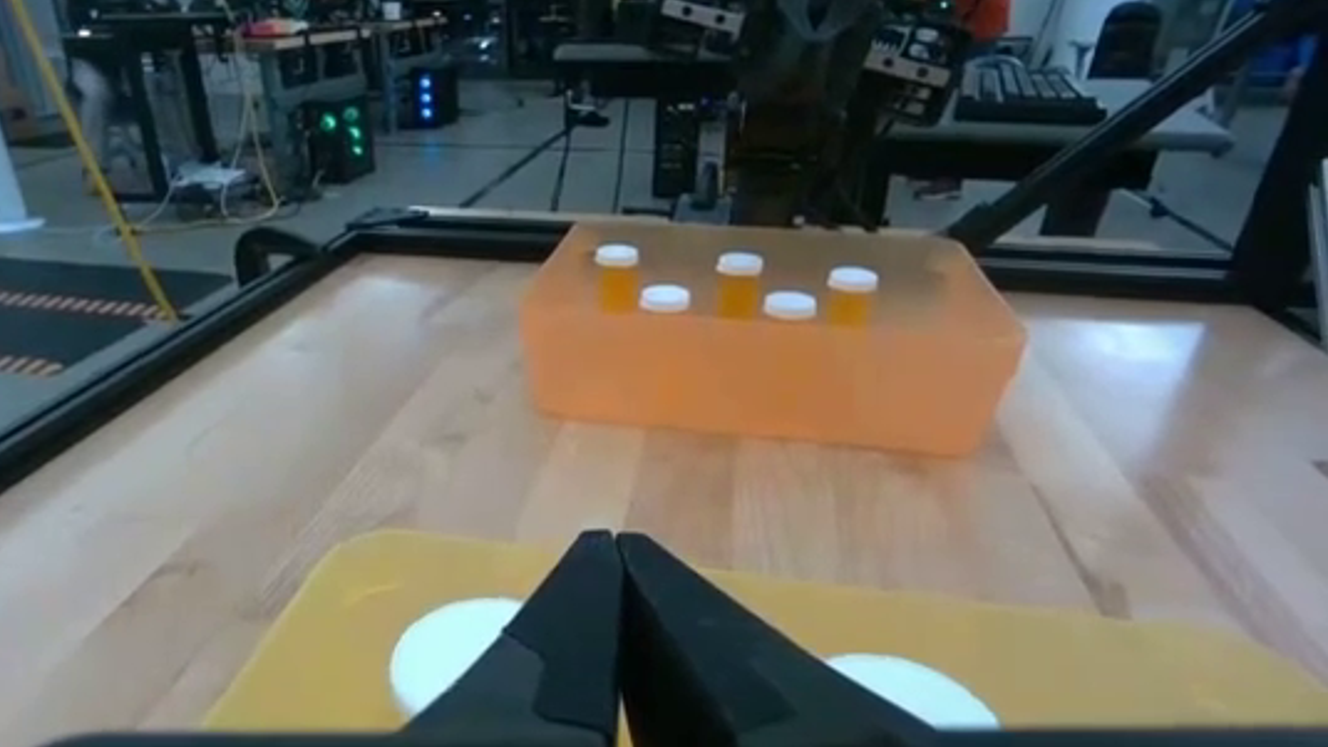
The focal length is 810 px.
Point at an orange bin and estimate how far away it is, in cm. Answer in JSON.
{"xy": [889, 383], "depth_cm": 39.3}
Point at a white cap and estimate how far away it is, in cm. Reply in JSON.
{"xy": [664, 299], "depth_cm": 43.9}
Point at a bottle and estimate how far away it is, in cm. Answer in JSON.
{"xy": [740, 266], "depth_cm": 48.8}
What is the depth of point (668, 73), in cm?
103.9
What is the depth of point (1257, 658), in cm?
19.6
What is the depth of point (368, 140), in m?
4.699
